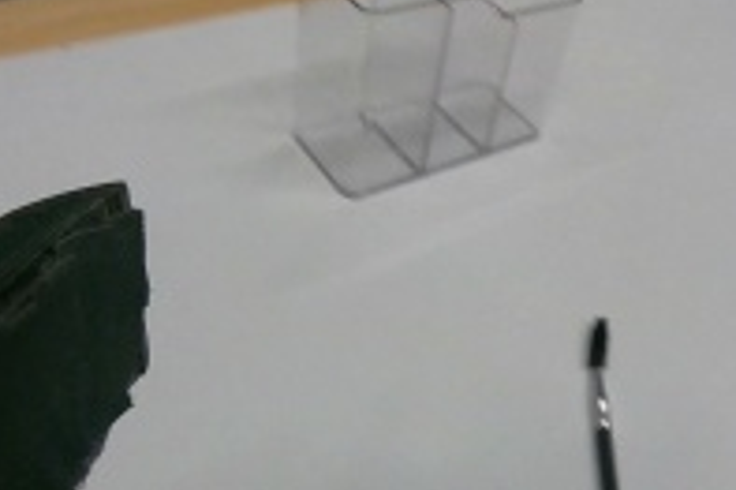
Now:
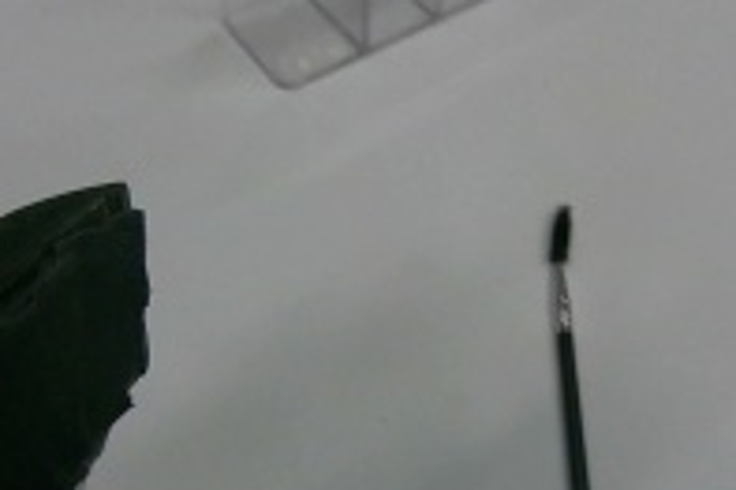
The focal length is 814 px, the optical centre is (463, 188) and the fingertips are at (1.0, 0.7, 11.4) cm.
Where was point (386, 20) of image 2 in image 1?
[441, 149]
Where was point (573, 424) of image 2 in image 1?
out of view
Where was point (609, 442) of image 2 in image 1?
out of view
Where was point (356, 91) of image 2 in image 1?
[412, 206]
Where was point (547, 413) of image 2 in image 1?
out of view
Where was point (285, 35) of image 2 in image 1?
[351, 153]
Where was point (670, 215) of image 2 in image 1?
[698, 334]
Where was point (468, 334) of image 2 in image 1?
[512, 424]
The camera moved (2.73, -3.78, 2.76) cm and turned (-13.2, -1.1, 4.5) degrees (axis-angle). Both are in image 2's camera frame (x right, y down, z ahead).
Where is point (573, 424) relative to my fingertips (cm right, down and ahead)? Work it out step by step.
In image 1: out of view, so can't triangulate
Estimated depth ≈ 27.7 cm
Right of the camera = (x - centre x) · depth / focal length = (573 - 463) · 27.7 / 814 = 3.7 cm
Down from the camera = (y - centre y) · depth / focal length = (424 - 188) · 27.7 / 814 = 8.0 cm
From the fingertips = (right, down, depth) - fingertips = (3.7, 8.0, 27.7) - (1.0, 0.7, 11.4) = (2.7, 7.3, 16.3) cm
Is that point where the fingertips would close? no
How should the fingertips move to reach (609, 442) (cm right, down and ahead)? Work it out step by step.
In image 1: out of view, so can't triangulate
Estimated depth ≈ 27.7 cm
Right of the camera = (x - centre x) · depth / focal length = (609 - 463) · 27.7 / 814 = 5.0 cm
Down from the camera = (y - centre y) · depth / focal length = (442 - 188) · 27.7 / 814 = 8.6 cm
From the fingertips = (right, down, depth) - fingertips = (5.0, 8.6, 27.7) - (1.0, 0.7, 11.4) = (4.0, 7.9, 16.3) cm
Is that point where the fingertips would close? no
